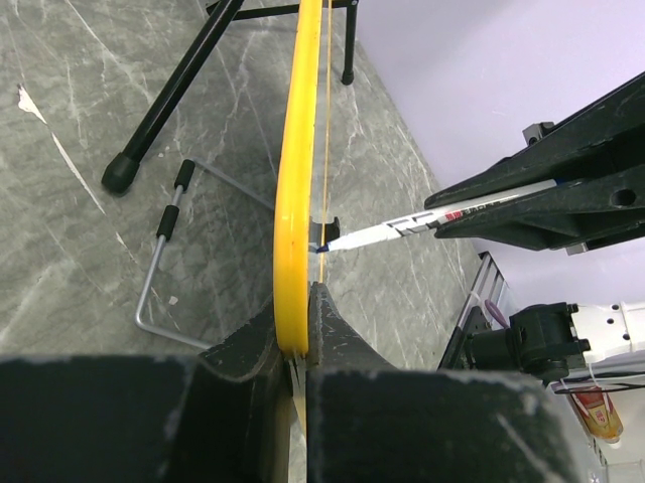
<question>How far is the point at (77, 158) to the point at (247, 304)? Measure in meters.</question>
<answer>0.164 m</answer>
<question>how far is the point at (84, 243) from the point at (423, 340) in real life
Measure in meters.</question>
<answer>0.404 m</answer>
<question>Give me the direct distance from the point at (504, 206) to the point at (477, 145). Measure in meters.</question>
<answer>0.607 m</answer>
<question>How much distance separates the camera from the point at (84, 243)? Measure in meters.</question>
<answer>0.253 m</answer>
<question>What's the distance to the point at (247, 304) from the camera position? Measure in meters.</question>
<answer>0.329 m</answer>
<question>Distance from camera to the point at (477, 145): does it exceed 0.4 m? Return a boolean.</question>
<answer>true</answer>
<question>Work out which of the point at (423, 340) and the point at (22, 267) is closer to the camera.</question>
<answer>the point at (22, 267)</answer>
